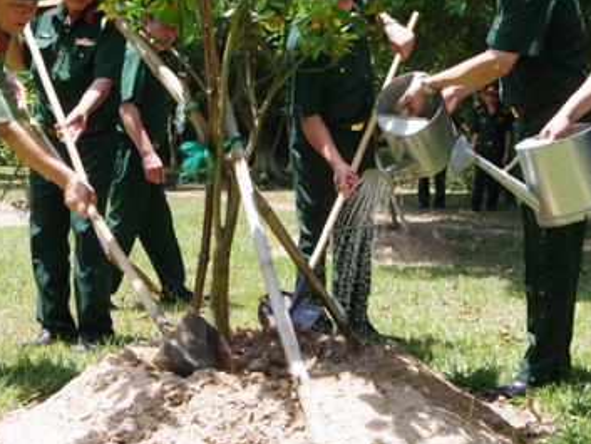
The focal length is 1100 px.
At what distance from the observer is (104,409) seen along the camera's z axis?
3.94 m

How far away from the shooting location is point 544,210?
13.4 feet

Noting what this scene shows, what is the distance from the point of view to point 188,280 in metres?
8.89

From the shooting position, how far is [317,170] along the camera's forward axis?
5.79 meters

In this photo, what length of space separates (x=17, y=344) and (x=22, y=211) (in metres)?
9.52

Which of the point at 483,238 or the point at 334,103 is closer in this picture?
the point at 334,103

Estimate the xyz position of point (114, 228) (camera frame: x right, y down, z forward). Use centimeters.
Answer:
(-100, 3, 614)

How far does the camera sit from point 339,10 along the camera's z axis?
3987 mm

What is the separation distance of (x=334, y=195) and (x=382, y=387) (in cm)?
201

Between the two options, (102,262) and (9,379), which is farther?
(102,262)

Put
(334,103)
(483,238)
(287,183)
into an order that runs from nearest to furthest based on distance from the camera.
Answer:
(334,103)
(483,238)
(287,183)

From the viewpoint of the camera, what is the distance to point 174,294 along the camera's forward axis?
7.42 m

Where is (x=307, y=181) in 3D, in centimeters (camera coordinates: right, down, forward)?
(6, -21, 582)

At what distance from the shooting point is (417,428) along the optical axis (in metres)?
3.73

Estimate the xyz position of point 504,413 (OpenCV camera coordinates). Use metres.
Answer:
(0.85, 0.77, 4.52)

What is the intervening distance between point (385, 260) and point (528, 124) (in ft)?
18.7

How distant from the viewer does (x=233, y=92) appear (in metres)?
4.96

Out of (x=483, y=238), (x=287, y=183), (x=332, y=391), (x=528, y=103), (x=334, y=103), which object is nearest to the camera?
(x=332, y=391)

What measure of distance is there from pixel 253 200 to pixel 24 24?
4.53 ft

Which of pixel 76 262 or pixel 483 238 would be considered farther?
pixel 483 238

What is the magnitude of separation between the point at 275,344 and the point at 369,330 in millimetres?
1300

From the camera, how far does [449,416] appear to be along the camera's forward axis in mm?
3894

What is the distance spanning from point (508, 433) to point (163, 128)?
3.33m
